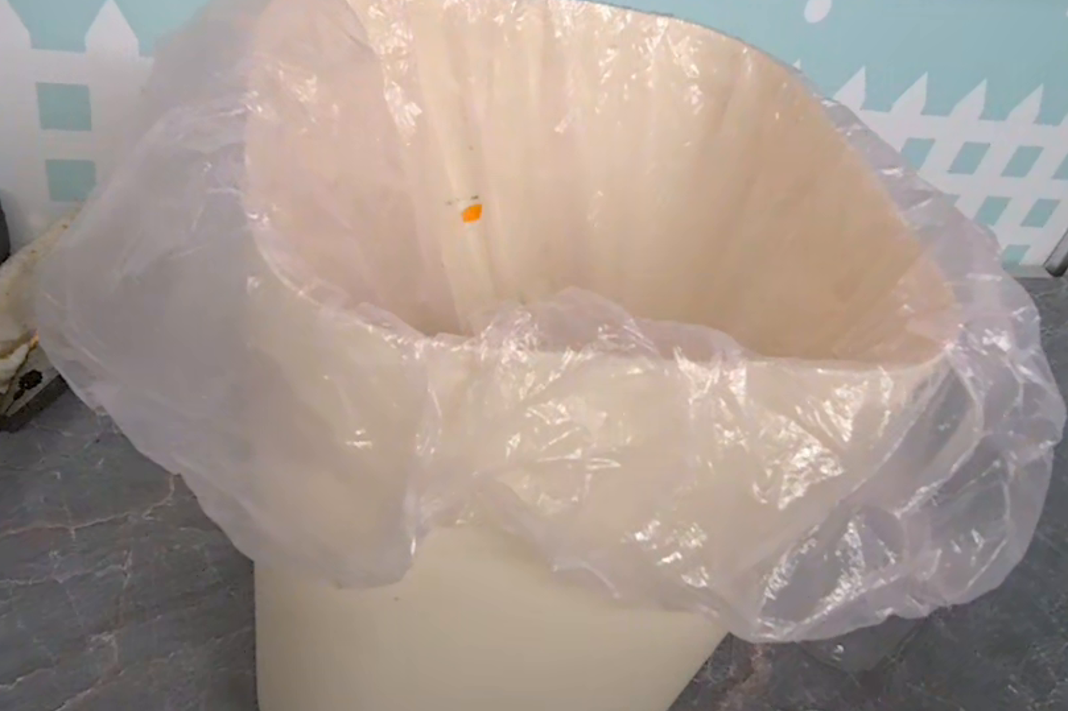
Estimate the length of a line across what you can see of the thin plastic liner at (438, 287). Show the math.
Physical size ≈ 26.2 cm
Edge pixels: (71, 230), (1054, 384)
Apparent size = sqrt((1054 - 71)^2 + (384 - 230)^2) = 995 px
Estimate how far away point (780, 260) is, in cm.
33.7
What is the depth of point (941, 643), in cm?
50.0
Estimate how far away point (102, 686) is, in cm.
39.2
